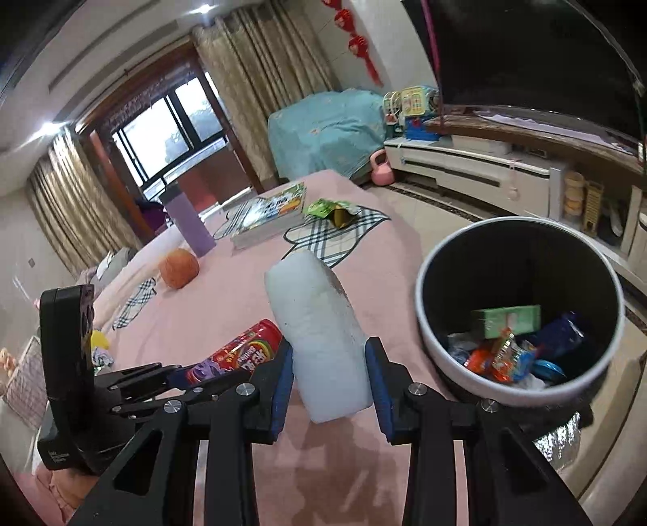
1. Report the depth value at the green box at (507, 319).
0.228m
2. Camera distance of the sponge at (319, 331)?
0.102m
3. Give me the depth of the counter at (227, 307).
0.350m
4. Of the book at (271, 216) and the tube at (239, 352), which has the smaller depth?
The tube
5. depth from camera for the bin at (437, 347)
0.154m
6. Estimate the depth separation of point (514, 136) relative to point (300, 332).
0.540m
